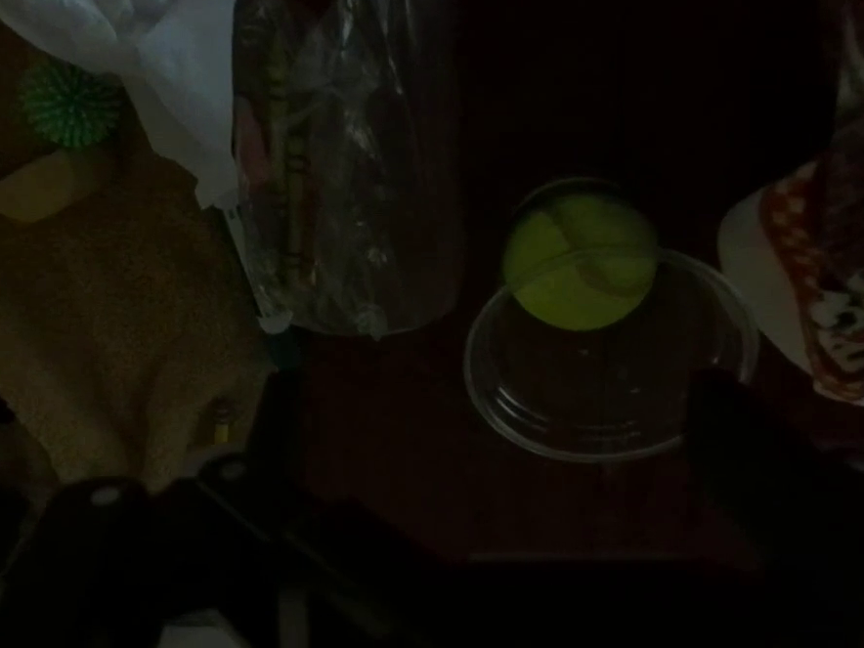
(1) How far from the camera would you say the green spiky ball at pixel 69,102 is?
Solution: 0.290 m
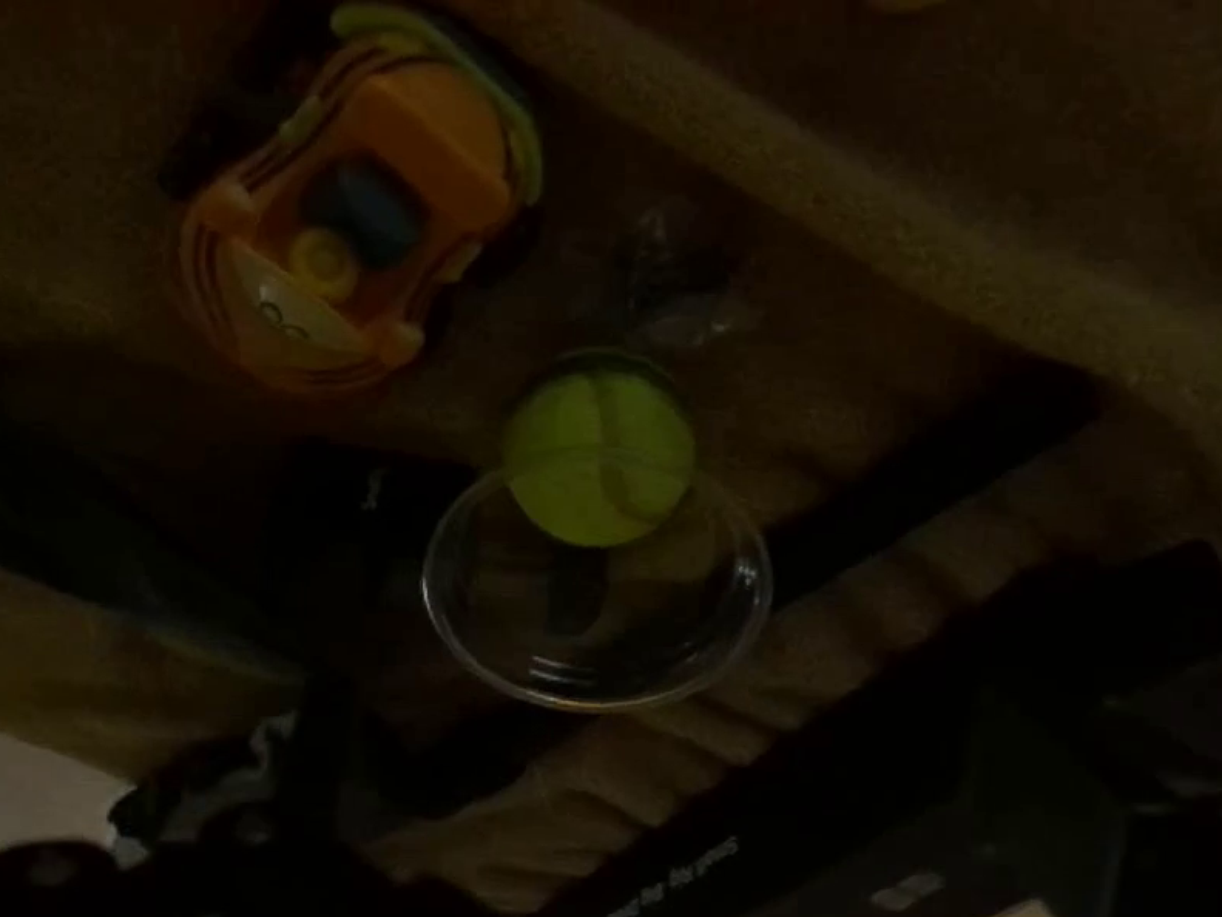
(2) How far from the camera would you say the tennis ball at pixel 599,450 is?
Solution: 0.349 m
